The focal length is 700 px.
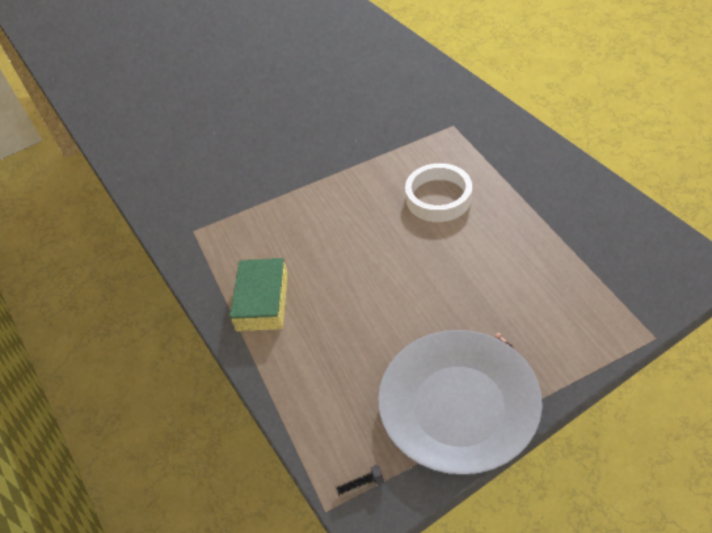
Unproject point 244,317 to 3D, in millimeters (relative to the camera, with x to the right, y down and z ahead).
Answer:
(-135, 63, 848)

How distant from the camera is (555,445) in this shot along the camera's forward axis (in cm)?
137.2

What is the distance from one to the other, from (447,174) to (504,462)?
17.52 inches

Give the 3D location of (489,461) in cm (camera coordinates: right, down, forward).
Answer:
(13.8, 20.2, 70.9)

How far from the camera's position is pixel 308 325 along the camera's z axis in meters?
0.867

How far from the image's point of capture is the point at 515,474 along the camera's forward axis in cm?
134.3

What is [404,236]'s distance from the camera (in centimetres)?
94.6

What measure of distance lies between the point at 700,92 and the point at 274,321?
67.03 inches

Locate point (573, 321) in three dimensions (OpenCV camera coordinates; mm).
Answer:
(263, 67, 829)

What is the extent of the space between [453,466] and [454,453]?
0.022m

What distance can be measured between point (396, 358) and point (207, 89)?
0.656 metres

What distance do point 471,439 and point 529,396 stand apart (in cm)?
8.0

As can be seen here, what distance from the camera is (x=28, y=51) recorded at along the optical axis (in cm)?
134.8

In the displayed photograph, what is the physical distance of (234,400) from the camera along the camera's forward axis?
152.0cm

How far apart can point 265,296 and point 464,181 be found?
1.067 feet

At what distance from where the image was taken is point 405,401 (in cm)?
77.6

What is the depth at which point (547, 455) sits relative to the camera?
1.362 metres

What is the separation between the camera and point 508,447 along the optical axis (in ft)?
2.360
